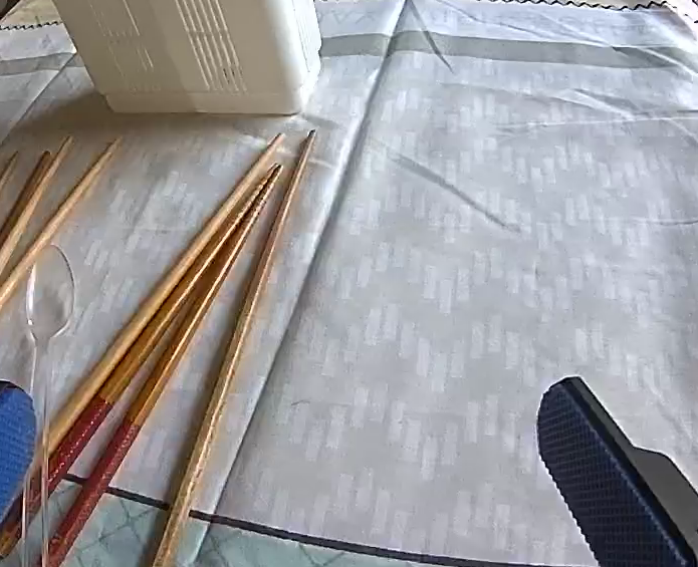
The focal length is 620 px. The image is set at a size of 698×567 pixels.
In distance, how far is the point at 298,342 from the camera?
25.0 cm

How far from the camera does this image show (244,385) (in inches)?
9.51

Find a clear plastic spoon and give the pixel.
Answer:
(43, 350)

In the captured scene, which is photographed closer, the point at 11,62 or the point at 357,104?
the point at 357,104

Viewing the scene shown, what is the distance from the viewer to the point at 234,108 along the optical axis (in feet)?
1.103

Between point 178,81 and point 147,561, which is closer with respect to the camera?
point 147,561

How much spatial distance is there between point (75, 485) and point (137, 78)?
229mm

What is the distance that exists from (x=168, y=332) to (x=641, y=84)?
0.933 ft

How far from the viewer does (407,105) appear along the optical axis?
324 millimetres

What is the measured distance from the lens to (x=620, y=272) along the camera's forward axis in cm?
24.9

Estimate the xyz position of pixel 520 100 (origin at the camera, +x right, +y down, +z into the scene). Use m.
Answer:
(0.095, -0.096, 0.316)

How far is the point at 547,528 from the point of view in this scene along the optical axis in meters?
0.194

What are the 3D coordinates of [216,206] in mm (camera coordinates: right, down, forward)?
(-65, -38, 301)

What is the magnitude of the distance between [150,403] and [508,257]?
16.1cm

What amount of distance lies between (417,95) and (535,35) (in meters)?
0.096

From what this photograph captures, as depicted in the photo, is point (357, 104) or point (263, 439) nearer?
point (263, 439)

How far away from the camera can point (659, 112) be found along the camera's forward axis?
0.298 meters

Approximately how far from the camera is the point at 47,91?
0.391 metres
